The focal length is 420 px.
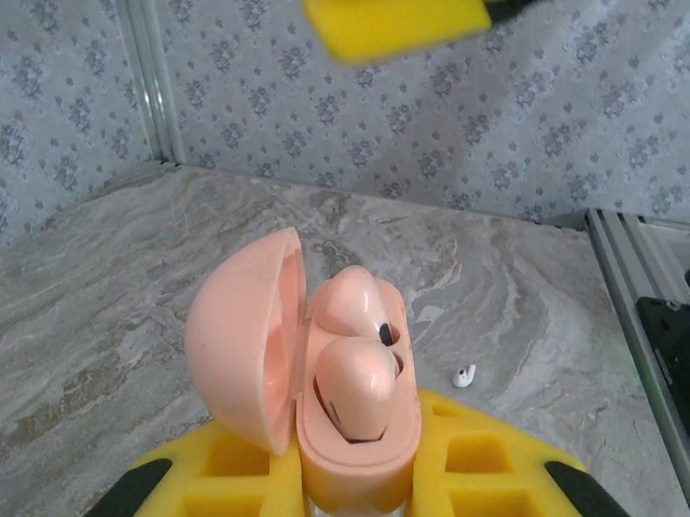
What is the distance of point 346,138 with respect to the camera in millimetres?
661

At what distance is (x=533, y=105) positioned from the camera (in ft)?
1.846

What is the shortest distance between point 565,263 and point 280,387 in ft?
1.826

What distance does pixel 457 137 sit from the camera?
0.614 metres

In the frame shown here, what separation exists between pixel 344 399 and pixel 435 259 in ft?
1.583

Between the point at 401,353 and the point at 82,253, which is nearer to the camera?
the point at 401,353

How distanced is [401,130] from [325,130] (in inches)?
4.76

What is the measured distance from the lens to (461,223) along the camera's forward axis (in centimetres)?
60.0

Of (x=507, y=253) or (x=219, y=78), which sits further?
(x=219, y=78)

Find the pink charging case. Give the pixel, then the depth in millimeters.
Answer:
[356, 452], 60 millimeters

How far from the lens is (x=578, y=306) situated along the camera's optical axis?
0.472 m

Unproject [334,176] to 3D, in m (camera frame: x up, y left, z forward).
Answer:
(0.137, 0.013, 0.704)

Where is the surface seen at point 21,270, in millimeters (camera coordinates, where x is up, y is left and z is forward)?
(-14, 362, 470)

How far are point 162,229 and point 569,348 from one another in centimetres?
49.5

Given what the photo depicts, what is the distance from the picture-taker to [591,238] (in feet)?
1.963

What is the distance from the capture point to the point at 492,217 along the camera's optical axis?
0.619 meters

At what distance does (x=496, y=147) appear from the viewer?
0.608 metres

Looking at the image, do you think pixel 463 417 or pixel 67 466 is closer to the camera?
pixel 463 417
